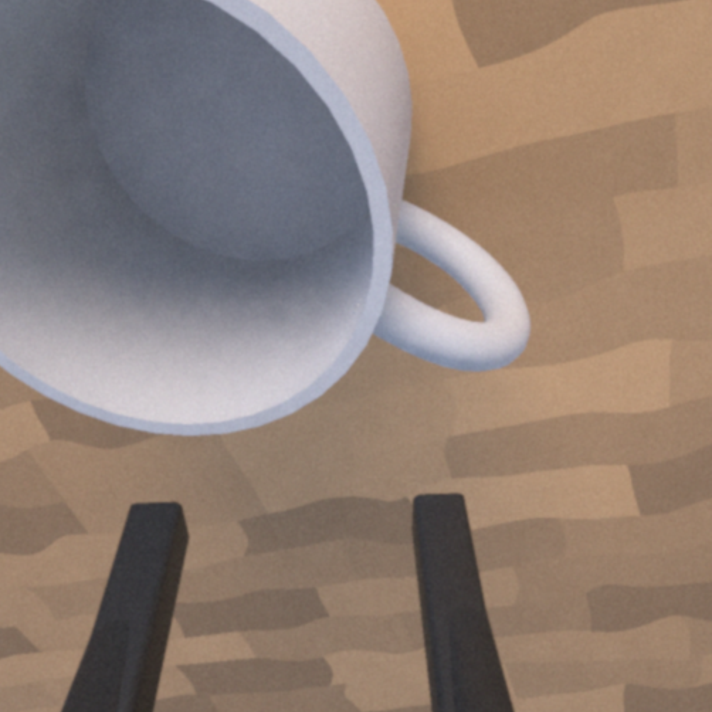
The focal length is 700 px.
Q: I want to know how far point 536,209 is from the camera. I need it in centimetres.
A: About 18 centimetres.
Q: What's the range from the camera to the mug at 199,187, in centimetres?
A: About 19 centimetres.
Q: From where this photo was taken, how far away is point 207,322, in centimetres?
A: About 17 centimetres.
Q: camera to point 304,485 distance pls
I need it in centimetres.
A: About 25 centimetres.
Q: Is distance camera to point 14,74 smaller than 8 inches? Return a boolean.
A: True
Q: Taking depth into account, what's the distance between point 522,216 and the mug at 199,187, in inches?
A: About 3 inches.
